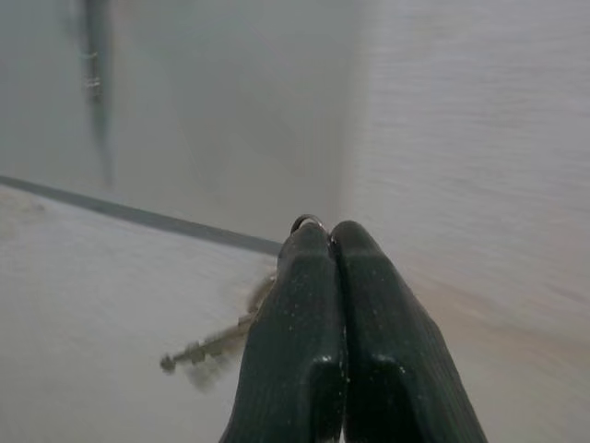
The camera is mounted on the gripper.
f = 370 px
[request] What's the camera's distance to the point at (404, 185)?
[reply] about 174 mm
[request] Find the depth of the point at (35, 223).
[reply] about 261 mm
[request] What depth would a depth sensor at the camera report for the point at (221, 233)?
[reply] about 213 mm
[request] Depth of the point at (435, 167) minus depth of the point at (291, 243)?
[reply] about 81 mm
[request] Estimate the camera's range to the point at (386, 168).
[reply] about 174 mm
